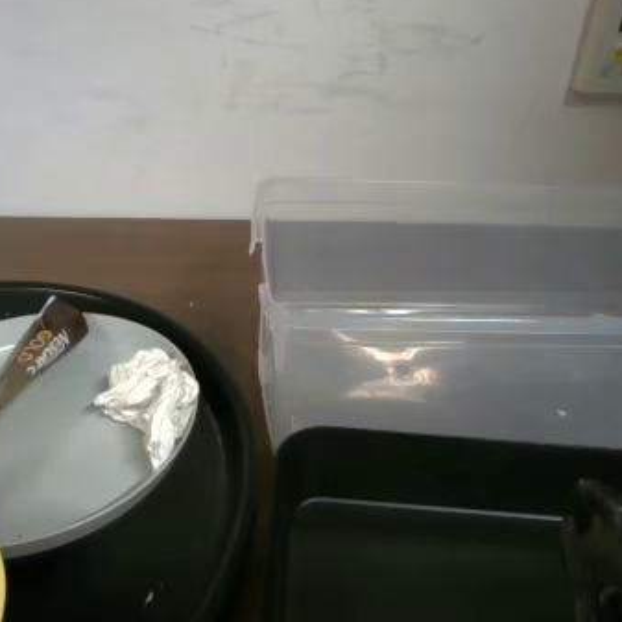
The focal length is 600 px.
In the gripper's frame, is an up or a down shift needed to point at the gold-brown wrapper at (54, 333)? Down
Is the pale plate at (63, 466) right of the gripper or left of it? Left
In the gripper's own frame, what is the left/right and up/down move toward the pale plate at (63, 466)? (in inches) 4.4 in to the left / 5.8 in down
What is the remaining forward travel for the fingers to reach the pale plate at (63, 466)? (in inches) ~7.0 in
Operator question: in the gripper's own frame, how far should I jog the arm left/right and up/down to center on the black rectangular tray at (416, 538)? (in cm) 6.7 cm to the right / 15.6 cm down
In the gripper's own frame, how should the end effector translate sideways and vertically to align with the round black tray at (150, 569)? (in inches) 2.2 in to the left / 6.1 in down
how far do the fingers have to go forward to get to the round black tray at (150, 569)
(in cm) ~11.9 cm
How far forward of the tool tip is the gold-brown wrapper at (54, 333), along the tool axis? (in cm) ~26.0 cm
